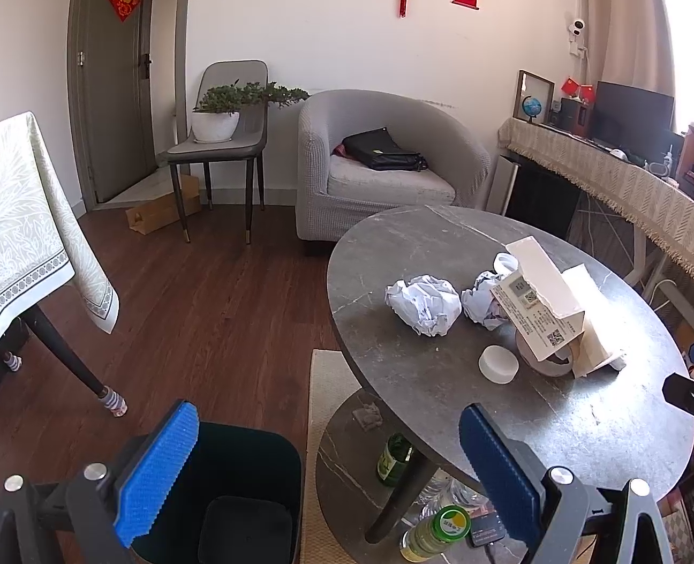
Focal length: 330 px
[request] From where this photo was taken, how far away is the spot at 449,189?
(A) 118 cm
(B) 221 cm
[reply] A
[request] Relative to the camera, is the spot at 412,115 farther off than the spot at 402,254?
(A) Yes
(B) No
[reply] A
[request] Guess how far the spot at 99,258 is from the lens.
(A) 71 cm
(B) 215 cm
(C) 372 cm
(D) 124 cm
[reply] D
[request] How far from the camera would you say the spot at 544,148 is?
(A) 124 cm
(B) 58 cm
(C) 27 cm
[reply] A
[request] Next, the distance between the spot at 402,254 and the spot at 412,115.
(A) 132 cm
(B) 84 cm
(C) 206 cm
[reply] A
